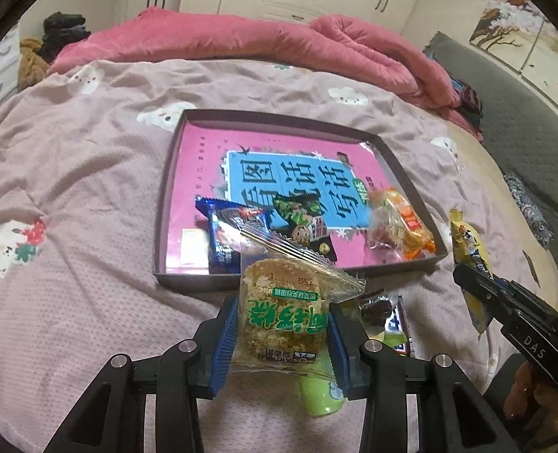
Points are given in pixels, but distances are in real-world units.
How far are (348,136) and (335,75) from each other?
0.27 meters

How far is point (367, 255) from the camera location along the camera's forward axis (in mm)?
237

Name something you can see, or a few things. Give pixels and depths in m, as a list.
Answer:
- pink quilt (249, 40): 0.521 m
- green packet (319, 392): 0.146 m
- dark green-black packet (304, 225): 0.198 m
- blue Oreo pack (226, 233): 0.178 m
- dark shallow tray (195, 280): 0.154 m

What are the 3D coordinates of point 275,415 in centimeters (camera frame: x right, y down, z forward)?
(-0.3, 13.3, 13.1)

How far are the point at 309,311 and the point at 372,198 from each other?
0.708 feet

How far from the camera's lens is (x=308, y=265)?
10.7cm

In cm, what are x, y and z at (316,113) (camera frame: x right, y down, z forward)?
(6.3, -19.4, 37.3)

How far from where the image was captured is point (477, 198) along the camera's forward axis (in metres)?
0.40

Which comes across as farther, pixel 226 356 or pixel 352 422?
pixel 352 422

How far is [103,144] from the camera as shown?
21.8cm

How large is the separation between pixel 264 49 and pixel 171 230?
0.64 metres

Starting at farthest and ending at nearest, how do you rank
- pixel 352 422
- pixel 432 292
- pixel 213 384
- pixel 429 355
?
pixel 432 292 > pixel 429 355 > pixel 352 422 > pixel 213 384

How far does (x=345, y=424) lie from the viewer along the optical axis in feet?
0.44

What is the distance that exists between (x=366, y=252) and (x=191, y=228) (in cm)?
17.6

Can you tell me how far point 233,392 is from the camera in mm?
135

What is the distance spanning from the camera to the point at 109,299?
0.453 ft

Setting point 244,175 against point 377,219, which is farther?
point 244,175

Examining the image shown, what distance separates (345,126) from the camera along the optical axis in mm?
336
